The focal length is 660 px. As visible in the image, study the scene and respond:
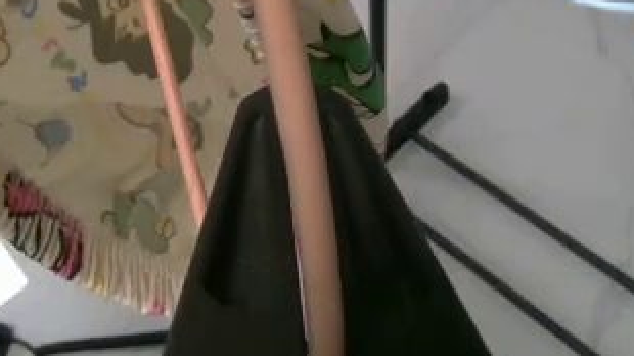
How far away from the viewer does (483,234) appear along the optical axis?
1226mm

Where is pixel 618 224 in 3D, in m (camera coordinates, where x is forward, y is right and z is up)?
(1.225, 0.515, -0.076)

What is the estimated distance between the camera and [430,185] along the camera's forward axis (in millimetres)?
1282

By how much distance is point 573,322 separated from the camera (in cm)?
114.1

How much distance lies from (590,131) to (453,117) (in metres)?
0.251

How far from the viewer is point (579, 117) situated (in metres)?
1.338

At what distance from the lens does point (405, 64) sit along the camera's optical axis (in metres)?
1.434

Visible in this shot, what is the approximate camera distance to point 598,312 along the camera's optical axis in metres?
1.146

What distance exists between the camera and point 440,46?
4.756ft

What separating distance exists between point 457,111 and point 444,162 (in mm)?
130

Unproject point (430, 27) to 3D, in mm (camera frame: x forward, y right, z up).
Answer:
(1477, 245, 334)

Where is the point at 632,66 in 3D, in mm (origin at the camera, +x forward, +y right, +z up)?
(1388, 625, 227)

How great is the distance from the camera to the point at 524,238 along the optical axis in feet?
3.993

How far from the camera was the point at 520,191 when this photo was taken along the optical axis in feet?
4.158
